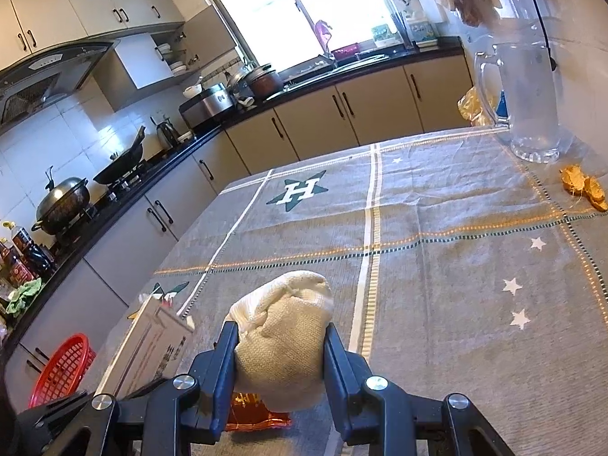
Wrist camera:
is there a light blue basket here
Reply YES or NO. NO
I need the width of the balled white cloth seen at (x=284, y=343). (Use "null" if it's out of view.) ~3.5 centimetres
